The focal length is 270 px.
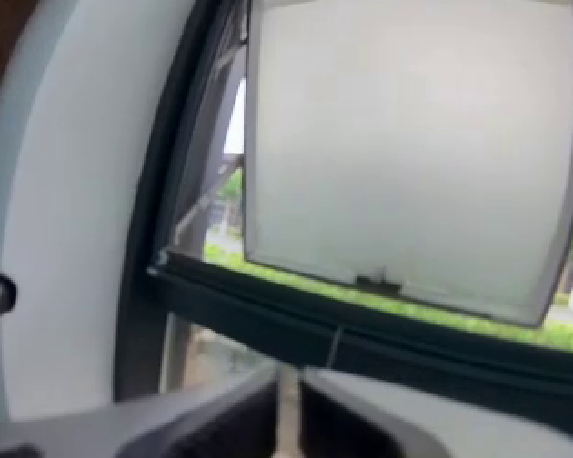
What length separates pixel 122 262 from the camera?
538 mm

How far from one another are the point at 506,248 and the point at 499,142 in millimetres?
232

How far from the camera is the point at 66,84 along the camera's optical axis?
36.2cm

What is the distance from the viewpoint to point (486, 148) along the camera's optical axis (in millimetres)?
498

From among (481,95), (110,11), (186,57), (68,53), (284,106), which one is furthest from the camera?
(284,106)

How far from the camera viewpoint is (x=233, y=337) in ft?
1.49

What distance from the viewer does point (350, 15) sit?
1.819ft

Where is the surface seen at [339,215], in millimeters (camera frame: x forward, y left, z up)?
(693, -135, 35)

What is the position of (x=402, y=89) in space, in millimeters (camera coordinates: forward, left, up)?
(550, -258, 312)

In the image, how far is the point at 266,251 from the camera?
2.697 feet

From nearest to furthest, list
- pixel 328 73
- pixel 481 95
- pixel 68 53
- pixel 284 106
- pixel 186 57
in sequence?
pixel 68 53
pixel 481 95
pixel 186 57
pixel 328 73
pixel 284 106

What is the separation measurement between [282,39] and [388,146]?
1.308ft

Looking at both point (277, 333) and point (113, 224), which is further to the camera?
point (113, 224)

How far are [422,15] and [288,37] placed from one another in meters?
0.33

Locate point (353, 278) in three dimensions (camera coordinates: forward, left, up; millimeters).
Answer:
(678, -172, -127)

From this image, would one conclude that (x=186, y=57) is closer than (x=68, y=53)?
No

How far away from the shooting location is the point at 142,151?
540 millimetres

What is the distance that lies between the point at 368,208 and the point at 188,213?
0.43 metres

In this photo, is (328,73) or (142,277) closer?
(142,277)

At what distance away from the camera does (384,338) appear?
342 millimetres

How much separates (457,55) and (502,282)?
51.7 cm

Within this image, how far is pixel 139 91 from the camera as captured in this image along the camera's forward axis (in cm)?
49.7

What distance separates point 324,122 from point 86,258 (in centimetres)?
61.0
